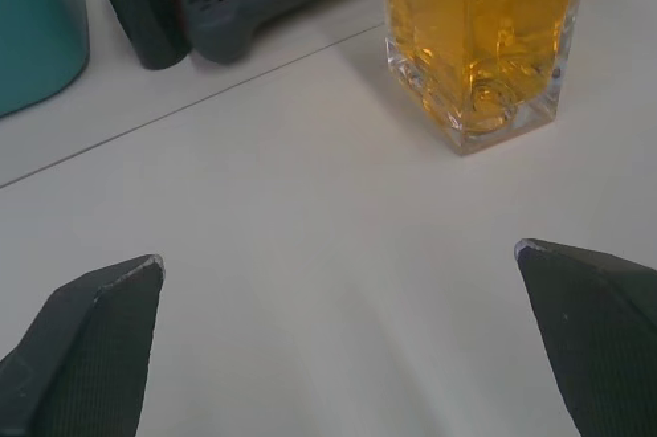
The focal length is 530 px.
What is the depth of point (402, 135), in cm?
26.0
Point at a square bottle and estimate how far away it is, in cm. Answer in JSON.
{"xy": [485, 19], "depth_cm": 20.2}
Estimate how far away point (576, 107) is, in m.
0.24
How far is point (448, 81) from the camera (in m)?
0.23
